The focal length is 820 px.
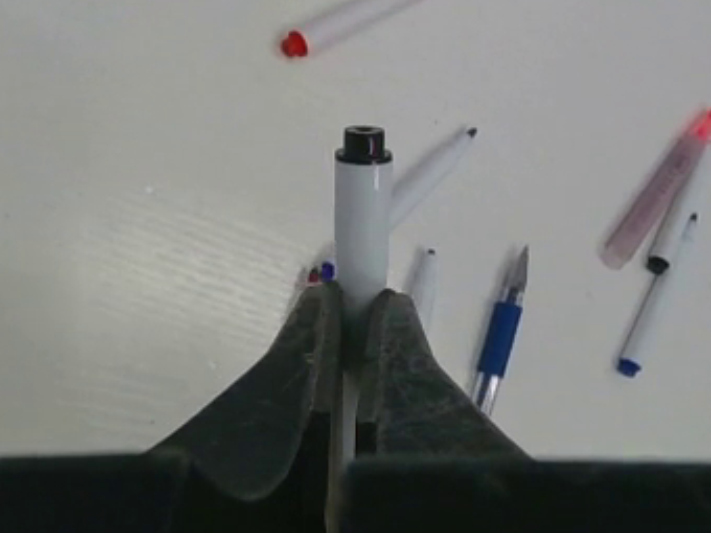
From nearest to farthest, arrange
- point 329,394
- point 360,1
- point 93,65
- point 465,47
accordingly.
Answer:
point 329,394 < point 93,65 < point 360,1 < point 465,47

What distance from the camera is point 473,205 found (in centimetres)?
32.1

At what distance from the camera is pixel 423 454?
0.255 feet

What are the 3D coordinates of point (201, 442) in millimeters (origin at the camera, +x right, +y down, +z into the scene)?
(-15, 17, 83)

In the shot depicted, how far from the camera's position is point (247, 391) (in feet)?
0.32

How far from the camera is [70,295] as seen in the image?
24.8 centimetres

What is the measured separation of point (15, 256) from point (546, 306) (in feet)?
0.67

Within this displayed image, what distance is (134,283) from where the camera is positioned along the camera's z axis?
0.844 feet

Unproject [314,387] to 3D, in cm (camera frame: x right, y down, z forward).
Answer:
(-0.5, 1.4, 9.8)

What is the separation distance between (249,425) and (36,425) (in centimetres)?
17.9

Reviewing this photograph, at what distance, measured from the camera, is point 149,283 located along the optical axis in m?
0.26

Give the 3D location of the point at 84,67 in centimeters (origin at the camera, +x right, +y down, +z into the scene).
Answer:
(-8.2, -6.0, 24.9)

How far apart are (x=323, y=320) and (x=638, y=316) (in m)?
0.27

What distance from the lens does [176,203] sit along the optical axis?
0.26m

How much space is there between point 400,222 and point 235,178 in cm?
6.6

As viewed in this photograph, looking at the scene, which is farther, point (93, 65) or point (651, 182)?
point (651, 182)

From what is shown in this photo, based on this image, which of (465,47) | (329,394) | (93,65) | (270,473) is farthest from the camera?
(465,47)

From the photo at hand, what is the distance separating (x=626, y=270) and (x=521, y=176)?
7.3 centimetres

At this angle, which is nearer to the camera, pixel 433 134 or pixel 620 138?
pixel 433 134

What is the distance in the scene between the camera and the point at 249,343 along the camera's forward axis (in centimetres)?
27.6

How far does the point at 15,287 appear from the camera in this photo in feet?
0.79

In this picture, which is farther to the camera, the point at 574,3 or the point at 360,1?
the point at 574,3

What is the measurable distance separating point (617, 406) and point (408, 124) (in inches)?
6.30
